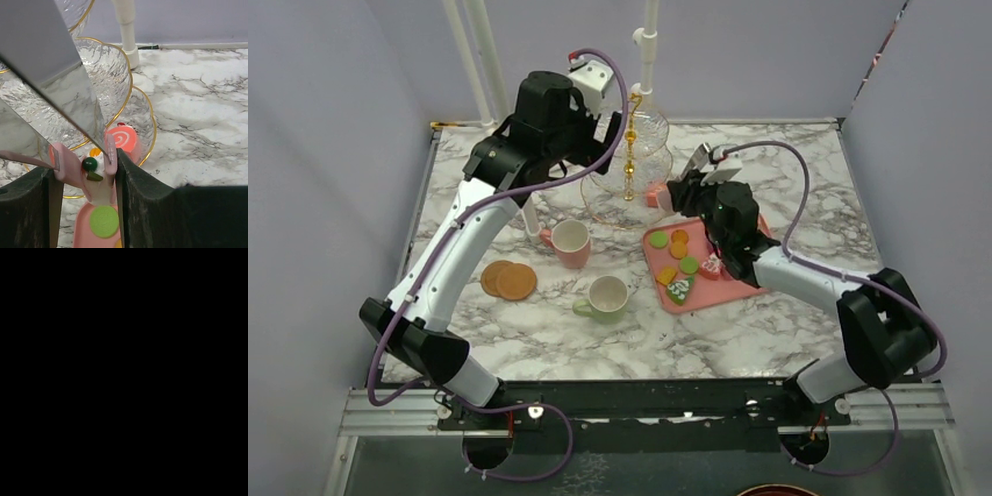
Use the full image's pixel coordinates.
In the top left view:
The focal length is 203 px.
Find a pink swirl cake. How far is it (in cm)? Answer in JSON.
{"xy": [120, 141], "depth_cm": 31.3}
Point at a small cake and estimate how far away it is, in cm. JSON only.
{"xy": [98, 191], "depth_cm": 13.5}
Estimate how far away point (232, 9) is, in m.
0.380
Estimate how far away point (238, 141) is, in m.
0.310
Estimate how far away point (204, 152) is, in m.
0.314
